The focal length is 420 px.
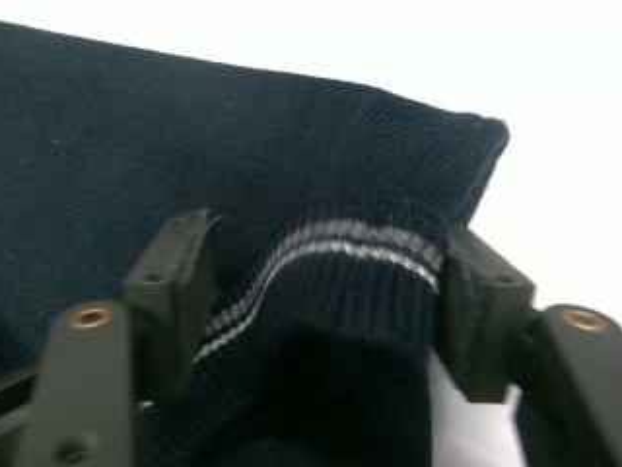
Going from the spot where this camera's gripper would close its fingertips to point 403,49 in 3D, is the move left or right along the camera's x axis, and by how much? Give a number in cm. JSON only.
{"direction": "right", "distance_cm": 3.5}

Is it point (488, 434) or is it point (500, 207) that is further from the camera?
point (500, 207)

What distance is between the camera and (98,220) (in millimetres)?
104

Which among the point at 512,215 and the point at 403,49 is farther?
the point at 403,49

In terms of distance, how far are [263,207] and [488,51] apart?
11.4cm

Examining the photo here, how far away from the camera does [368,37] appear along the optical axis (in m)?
0.163

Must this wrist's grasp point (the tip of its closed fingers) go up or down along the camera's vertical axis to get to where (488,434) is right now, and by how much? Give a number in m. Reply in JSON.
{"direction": "down", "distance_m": 0.038}

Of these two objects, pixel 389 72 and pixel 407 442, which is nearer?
pixel 407 442

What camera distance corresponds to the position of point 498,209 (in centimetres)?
12.8

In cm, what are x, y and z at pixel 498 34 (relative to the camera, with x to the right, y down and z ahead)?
(7.0, -7.5, 16.5)

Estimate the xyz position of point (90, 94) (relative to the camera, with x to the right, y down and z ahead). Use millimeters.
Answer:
(-69, -43, 126)

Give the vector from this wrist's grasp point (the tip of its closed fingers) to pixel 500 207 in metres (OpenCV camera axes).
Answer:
(0.056, -0.014, 0.016)

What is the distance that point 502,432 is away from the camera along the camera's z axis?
0.097 m

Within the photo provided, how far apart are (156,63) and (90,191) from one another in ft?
0.159

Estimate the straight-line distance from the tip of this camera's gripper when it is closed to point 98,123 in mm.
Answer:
74

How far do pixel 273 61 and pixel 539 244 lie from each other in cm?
10.8

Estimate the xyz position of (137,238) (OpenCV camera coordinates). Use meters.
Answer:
(-0.044, 0.001, 0.102)

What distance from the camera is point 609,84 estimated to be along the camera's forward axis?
15.4cm

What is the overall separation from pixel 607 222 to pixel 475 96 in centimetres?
5.7

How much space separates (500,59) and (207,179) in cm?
11.9

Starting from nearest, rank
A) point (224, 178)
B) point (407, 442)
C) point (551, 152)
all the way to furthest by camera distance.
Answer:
point (407, 442), point (224, 178), point (551, 152)

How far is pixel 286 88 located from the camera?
11.8cm

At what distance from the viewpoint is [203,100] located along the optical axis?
11.9 cm

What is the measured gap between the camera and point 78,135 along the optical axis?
11.9 cm

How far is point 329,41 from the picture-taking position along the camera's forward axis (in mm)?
162

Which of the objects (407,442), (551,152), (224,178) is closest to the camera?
(407,442)

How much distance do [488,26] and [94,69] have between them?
0.475 feet
